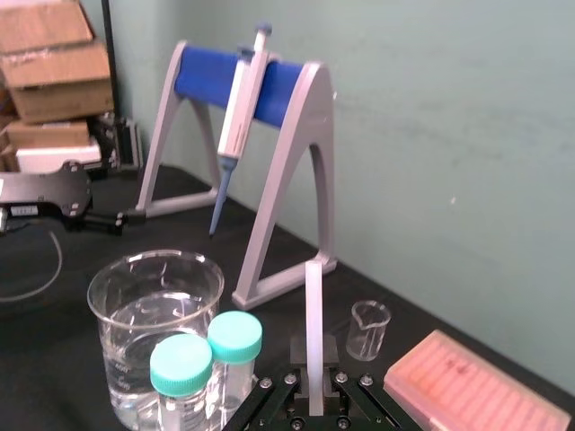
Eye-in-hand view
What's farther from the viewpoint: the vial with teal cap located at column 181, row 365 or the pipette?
pipette

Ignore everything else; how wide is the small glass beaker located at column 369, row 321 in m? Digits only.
0.035

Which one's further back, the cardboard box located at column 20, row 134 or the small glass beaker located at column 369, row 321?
cardboard box

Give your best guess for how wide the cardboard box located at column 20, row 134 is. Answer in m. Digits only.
0.104

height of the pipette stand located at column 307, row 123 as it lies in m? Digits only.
0.264

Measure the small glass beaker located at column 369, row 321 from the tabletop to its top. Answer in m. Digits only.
0.047

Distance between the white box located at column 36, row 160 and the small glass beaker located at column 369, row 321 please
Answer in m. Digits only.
1.674

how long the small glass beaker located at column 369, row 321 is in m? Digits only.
0.061

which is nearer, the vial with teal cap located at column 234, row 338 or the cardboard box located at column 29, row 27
vial with teal cap

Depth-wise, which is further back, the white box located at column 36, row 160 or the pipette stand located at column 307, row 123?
white box

